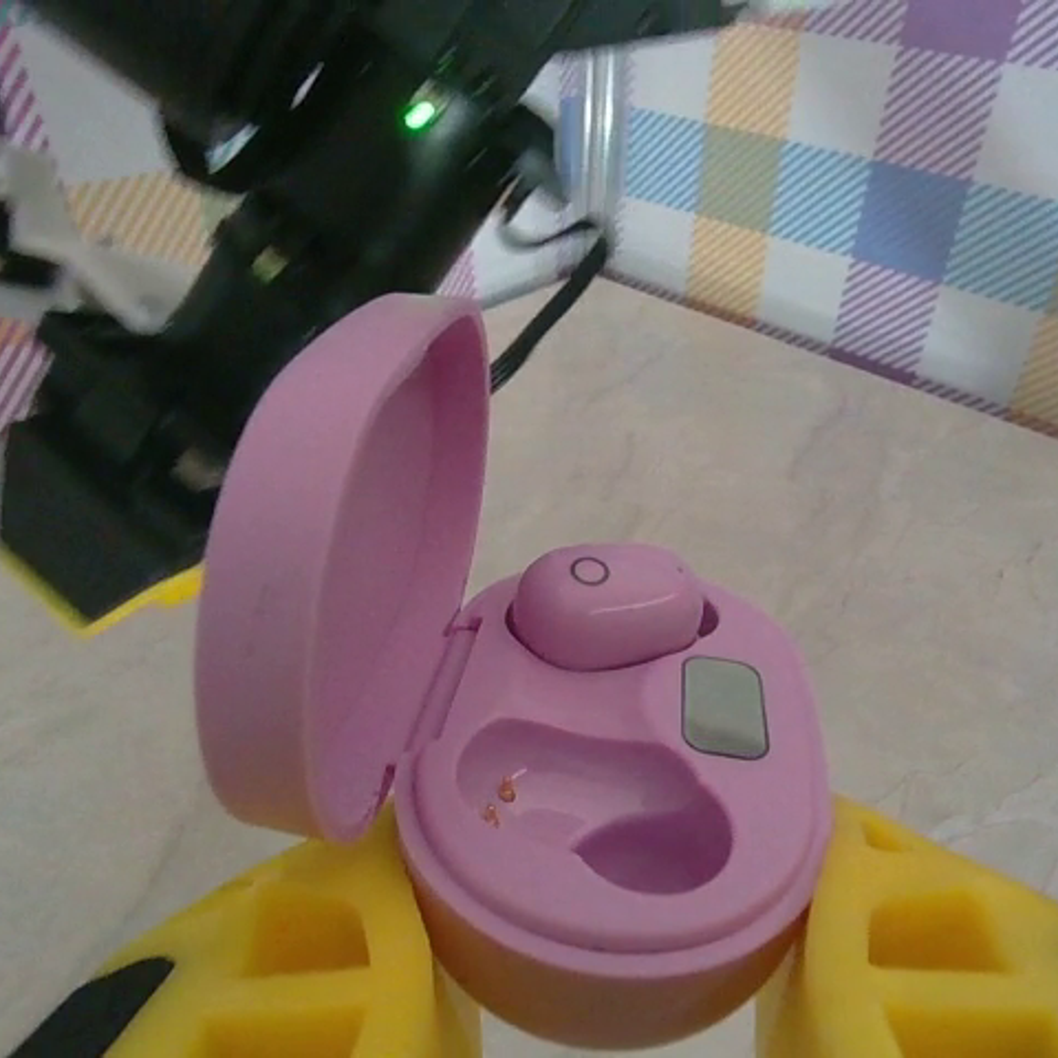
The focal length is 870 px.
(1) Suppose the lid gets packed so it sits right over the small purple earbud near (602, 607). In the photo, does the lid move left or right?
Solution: right
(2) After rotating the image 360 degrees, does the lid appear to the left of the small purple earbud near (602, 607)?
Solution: yes
